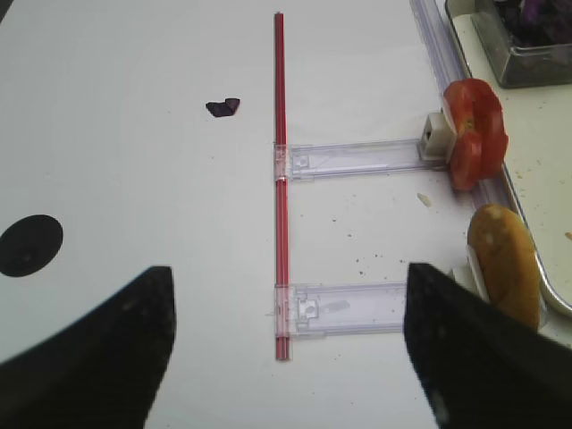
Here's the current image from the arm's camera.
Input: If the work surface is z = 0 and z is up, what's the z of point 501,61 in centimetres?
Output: Approx. 2.2 cm
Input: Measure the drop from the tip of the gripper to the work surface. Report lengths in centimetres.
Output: Approx. 21.0 cm
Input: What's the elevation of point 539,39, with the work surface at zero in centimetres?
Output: Approx. 3.4 cm
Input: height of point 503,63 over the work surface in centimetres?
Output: Approx. 2.4 cm
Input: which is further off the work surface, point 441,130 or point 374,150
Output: Point 441,130
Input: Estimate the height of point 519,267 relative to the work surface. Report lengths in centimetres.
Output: Approx. 8.9 cm
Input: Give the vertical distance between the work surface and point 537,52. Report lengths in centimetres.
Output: Approx. 4.2 cm
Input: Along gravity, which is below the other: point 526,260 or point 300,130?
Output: Point 300,130
